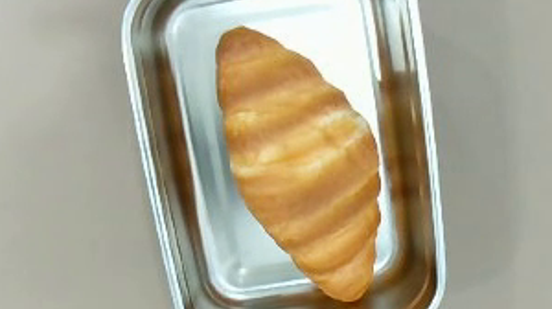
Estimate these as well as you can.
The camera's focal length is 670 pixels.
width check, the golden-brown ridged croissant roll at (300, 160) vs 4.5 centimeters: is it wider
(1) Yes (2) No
1
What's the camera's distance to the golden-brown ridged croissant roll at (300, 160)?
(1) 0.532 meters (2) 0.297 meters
2
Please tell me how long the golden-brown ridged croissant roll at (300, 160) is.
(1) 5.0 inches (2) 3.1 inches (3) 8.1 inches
1
